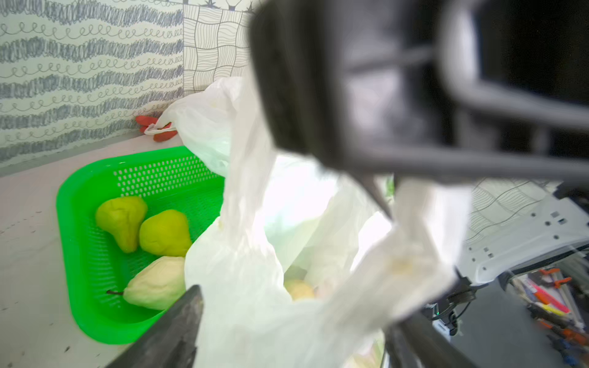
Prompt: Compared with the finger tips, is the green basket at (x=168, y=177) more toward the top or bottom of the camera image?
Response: top

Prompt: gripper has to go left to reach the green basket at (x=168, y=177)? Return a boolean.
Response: true

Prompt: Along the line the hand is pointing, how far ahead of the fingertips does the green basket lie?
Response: roughly 30.9 cm

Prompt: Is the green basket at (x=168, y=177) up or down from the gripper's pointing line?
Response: down

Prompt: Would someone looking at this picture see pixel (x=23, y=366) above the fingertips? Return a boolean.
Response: false

